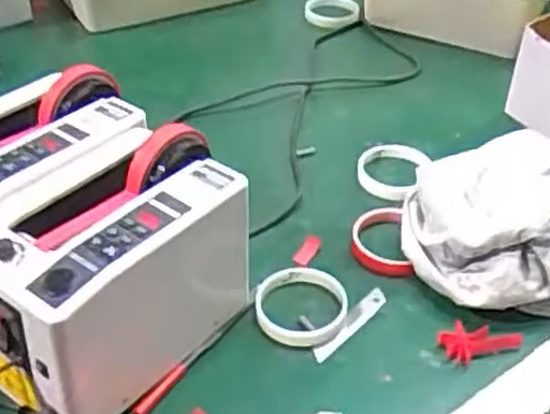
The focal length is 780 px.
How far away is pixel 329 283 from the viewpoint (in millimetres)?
746

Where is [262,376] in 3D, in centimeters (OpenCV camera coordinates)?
(-1.1, 14.3, 66.6)

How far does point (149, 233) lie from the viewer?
58.6 centimetres

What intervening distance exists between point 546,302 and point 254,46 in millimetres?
618

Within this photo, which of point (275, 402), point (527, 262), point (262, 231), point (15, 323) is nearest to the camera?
point (15, 323)

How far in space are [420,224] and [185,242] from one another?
0.231m

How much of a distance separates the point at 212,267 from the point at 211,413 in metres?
0.134

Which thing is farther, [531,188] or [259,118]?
[259,118]

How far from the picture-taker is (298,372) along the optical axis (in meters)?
0.678

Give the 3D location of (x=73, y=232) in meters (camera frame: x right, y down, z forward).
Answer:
(-0.154, 0.020, 0.598)

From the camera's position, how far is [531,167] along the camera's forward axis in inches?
29.21

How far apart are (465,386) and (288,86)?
1.528 ft

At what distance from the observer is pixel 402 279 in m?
0.760

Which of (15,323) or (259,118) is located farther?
(259,118)

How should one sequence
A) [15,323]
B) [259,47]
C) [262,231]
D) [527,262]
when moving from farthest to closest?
[259,47] > [262,231] > [527,262] > [15,323]

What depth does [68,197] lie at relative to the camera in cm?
64.4

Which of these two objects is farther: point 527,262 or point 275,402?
point 527,262

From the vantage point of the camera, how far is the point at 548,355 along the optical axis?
677 mm

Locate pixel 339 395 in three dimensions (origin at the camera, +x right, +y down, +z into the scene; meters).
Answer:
(0.054, 0.156, 0.660)

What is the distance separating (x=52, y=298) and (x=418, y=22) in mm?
777

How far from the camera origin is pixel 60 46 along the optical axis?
1.268 m

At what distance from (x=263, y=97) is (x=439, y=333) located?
1.368 feet

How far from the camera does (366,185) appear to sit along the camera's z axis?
2.840 feet
